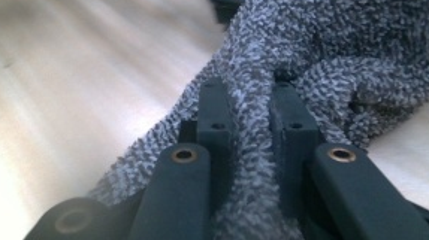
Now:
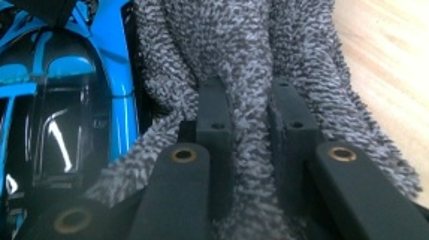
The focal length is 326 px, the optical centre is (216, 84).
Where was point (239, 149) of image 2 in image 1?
moved
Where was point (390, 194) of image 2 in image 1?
on the gripper
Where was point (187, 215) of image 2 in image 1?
on the gripper
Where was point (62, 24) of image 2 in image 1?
moved
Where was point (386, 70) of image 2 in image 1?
out of view
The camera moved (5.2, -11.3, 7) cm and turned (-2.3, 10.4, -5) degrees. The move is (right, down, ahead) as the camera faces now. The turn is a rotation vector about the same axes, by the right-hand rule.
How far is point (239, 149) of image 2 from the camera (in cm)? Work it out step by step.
Same point in image 1: it moved, so can't triangulate
Depth by eye: about 7.3 cm
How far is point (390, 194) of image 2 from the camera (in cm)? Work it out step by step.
Same point in image 1: it moves with the camera, so can't triangulate
Depth by eye: about 5.2 cm
